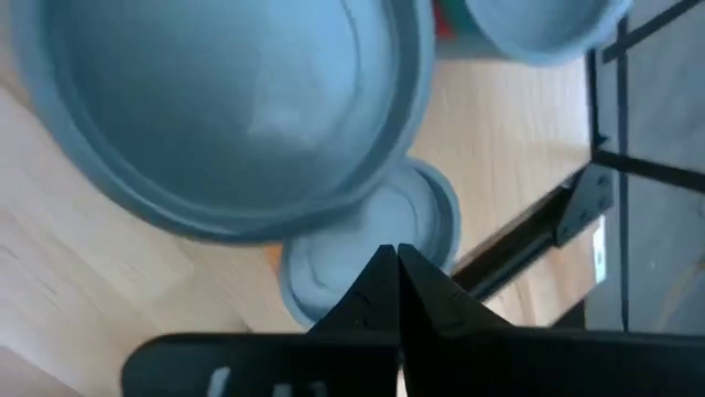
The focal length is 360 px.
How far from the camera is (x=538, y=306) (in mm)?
322

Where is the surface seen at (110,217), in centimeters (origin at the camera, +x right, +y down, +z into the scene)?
(-10.2, 0.7, 14.8)

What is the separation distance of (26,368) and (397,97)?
19.4 cm

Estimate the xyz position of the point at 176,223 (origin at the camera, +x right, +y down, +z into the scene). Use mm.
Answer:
(-31, 4, 63)

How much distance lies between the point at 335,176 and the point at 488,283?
0.680 feet

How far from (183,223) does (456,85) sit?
11.9cm

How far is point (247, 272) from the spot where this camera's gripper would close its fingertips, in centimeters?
5.8

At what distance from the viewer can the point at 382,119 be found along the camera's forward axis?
0.247 ft

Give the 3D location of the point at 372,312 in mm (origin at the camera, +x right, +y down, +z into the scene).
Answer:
(3, 20, 66)

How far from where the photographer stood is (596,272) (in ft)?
1.151

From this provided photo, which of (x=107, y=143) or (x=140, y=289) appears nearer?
(x=107, y=143)

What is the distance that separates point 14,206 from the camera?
0.434 ft

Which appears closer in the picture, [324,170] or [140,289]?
[324,170]

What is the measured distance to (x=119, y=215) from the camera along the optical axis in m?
0.149

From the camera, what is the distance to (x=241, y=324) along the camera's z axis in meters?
0.193

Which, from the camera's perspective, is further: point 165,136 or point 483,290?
point 483,290

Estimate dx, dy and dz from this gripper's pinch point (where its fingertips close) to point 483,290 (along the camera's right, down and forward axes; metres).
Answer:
(0.077, 0.043, 0.138)

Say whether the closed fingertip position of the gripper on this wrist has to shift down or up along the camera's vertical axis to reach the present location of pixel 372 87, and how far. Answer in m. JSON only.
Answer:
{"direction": "up", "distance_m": 0.042}

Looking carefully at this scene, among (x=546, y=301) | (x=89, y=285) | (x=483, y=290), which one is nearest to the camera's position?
(x=89, y=285)

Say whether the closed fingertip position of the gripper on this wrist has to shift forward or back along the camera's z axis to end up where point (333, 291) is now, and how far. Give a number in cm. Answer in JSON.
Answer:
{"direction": "forward", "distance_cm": 2.2}

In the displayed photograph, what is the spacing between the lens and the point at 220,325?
18.8cm

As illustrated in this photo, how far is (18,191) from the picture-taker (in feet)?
0.430

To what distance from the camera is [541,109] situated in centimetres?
16.8

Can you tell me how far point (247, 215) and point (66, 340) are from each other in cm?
14.8

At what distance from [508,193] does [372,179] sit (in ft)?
0.409

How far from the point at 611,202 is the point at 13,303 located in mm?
355

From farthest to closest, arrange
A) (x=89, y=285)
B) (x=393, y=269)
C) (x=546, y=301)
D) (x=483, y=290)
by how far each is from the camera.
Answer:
(x=546, y=301) → (x=483, y=290) → (x=89, y=285) → (x=393, y=269)
